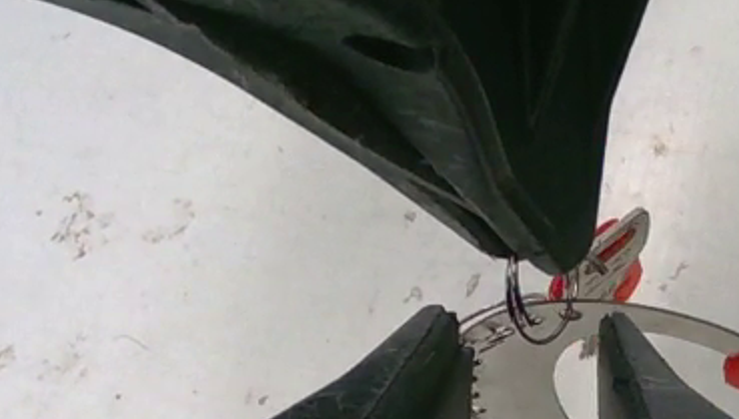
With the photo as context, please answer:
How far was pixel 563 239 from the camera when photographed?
0.134m

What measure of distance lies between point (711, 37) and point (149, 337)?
0.904ft

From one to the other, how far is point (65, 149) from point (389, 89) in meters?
0.398

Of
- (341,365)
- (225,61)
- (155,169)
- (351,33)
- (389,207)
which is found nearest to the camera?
(351,33)

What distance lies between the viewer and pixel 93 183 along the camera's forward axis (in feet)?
1.453

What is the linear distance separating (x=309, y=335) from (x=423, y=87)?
28.2cm

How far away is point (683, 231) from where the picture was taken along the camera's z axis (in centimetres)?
32.6

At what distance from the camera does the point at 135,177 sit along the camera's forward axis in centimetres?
43.6

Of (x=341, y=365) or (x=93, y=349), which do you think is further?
(x=93, y=349)

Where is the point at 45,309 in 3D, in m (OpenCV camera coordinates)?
(-0.137, 0.044, 0.412)

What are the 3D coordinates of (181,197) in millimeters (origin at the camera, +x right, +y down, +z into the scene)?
(-82, -5, 420)

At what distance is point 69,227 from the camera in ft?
1.418

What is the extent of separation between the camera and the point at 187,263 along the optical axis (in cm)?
40.0

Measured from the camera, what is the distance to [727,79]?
0.355 meters

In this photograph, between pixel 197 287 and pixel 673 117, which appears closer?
pixel 673 117

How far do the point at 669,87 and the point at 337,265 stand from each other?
0.162 metres

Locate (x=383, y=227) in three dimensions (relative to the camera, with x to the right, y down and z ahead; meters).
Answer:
(0.007, 0.008, 0.374)

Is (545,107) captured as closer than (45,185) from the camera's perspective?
Yes

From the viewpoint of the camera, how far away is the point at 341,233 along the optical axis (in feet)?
1.249

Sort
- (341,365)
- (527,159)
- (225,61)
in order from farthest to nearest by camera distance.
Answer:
(341,365)
(527,159)
(225,61)

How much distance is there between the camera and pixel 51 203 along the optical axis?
44.4 cm

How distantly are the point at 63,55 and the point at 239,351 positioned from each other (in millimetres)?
219

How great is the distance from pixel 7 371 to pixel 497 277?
212 millimetres
